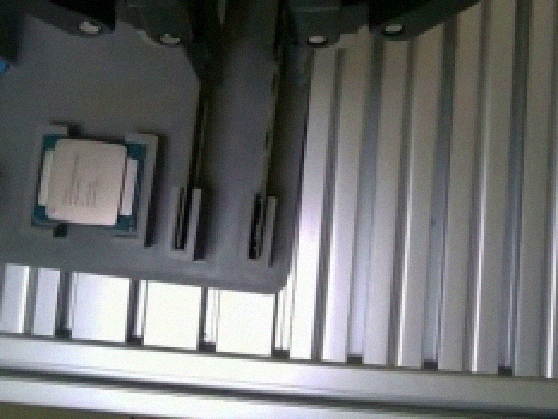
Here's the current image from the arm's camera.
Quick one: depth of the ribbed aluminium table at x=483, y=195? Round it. 24 cm
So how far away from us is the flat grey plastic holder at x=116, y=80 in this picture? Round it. 24 cm
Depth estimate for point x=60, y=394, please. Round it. 25 cm
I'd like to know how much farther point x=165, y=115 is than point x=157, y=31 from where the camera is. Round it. 14 cm
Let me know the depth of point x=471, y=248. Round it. 24 cm
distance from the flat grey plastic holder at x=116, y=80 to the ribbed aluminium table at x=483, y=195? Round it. 21 cm
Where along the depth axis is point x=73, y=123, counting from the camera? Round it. 24 cm
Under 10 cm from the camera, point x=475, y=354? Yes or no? no
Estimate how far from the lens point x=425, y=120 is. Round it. 24 cm
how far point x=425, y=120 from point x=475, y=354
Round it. 13 cm
